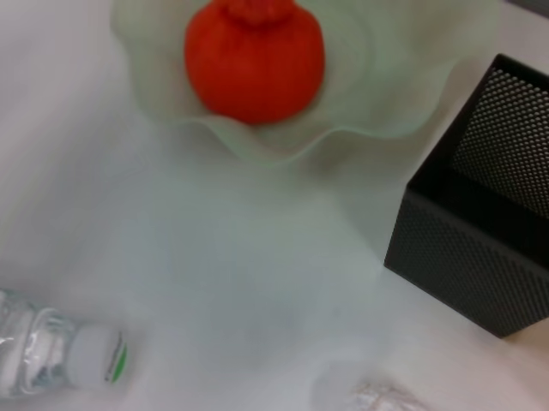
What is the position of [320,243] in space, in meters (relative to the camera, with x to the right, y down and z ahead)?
(0.023, 0.021, 0.299)

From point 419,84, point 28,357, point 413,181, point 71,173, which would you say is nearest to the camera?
point 413,181

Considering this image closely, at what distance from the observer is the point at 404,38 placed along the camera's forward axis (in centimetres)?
33.4

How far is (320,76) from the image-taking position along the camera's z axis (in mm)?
313

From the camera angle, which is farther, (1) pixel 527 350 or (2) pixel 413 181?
(1) pixel 527 350

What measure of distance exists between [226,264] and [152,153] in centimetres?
9.1

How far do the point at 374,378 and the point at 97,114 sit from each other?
24.2 cm

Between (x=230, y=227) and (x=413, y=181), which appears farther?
(x=230, y=227)

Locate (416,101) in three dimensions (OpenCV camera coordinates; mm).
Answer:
(71, -55, 274)

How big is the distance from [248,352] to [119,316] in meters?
0.077

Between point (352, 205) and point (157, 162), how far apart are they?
0.416ft

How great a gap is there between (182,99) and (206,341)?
0.140 m

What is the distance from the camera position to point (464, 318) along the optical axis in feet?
0.903

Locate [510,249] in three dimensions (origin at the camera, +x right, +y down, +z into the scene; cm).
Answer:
(7.9, 1.5, 18.0)

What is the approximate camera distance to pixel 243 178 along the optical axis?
32.0cm

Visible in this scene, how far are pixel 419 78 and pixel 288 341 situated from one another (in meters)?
0.165

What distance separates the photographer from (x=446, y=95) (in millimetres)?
324

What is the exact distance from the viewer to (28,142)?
1.140ft

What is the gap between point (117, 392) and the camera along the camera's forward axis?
0.281m

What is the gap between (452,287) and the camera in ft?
0.817

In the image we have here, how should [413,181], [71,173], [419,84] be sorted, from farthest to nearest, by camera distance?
[71,173]
[419,84]
[413,181]

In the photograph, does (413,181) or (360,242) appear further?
(360,242)

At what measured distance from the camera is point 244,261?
0.984ft
